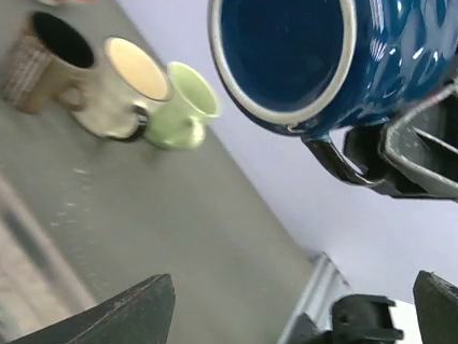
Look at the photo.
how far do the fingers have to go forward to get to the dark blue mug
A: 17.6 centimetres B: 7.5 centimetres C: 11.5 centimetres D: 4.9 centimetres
B
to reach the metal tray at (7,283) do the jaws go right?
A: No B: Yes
A
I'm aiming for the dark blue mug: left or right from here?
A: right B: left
A
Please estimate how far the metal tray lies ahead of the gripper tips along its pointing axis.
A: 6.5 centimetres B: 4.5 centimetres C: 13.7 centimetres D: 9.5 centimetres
D
